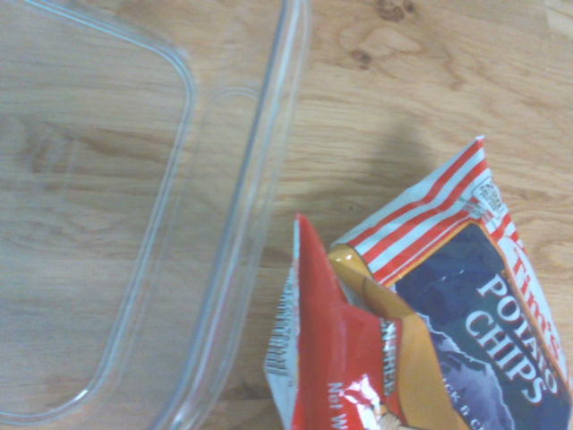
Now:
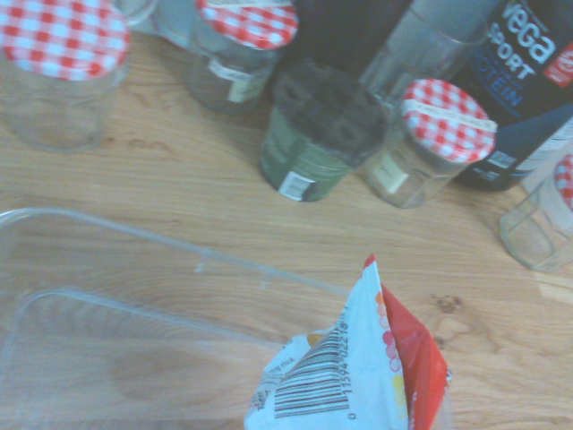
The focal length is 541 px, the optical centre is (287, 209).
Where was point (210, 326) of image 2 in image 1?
out of view
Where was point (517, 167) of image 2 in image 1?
out of view
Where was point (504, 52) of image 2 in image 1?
out of view
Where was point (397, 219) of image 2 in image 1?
out of view
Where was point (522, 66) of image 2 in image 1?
out of view
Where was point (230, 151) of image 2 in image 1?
out of view
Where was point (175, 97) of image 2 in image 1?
out of view
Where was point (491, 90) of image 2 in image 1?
out of view
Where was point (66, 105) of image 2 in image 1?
out of view
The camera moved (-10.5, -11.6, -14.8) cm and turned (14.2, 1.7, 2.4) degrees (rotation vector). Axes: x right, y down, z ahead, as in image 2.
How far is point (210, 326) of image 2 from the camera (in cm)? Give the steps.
In image 1: out of view, so can't triangulate
Depth by eye: about 33.0 cm
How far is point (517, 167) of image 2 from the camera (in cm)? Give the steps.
In image 1: out of view, so can't triangulate
Depth by eye: about 46.2 cm
